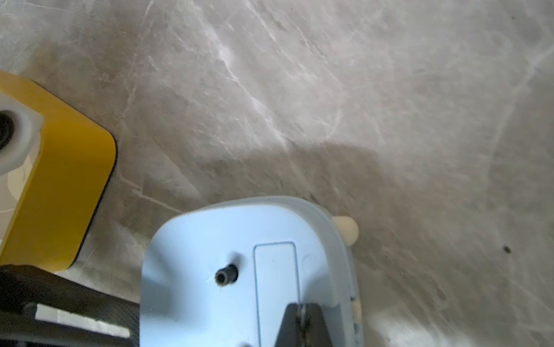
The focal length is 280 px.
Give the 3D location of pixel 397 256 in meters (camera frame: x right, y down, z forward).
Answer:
(0.055, 0.034, 0.125)

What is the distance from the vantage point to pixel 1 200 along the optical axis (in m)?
0.200

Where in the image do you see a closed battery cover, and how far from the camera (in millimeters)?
(274, 283), 105 millimeters

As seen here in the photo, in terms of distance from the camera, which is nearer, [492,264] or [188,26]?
[492,264]

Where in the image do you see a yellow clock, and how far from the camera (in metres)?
(51,169), 0.173 metres

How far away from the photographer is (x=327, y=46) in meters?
0.147

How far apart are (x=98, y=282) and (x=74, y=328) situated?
0.110 m

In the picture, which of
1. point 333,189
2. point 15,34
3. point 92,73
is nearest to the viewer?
point 333,189

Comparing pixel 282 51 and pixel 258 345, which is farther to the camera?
pixel 282 51

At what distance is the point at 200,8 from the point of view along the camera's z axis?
186 millimetres

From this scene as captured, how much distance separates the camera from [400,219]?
12.5 centimetres

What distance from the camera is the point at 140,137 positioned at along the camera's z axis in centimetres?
19.6

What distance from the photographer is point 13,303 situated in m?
0.137

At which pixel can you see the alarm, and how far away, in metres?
[246,301], 0.109 metres

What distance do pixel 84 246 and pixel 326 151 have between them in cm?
17.9

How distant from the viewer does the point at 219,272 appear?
0.361 ft

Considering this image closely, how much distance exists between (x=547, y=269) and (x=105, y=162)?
0.238 m

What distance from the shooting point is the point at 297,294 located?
101 mm

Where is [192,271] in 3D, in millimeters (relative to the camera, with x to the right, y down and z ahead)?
(-34, 37, 122)

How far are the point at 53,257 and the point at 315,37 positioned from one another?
0.206 meters
